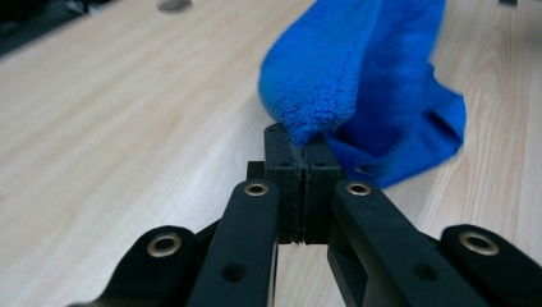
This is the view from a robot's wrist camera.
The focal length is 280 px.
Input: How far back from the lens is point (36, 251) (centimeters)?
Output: 18 cm
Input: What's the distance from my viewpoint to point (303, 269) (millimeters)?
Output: 175 mm
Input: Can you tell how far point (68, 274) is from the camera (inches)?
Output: 7 in
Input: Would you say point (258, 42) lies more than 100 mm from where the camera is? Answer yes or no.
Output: Yes
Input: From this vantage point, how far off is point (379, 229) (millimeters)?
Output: 61 mm
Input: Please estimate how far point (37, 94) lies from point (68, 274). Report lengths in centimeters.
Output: 21 cm
